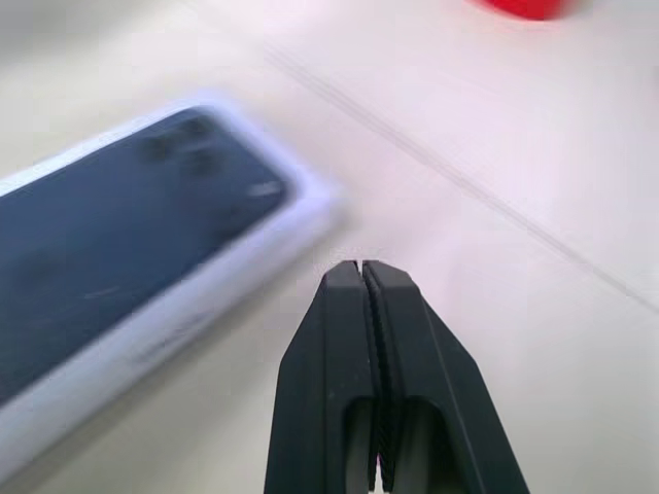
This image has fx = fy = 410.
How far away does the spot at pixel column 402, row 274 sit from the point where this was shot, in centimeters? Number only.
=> 8.5
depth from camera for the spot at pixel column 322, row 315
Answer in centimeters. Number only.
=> 7.2
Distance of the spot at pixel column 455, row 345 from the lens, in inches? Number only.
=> 2.7
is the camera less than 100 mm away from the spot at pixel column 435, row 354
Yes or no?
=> yes
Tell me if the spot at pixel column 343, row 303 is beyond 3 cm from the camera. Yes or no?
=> yes
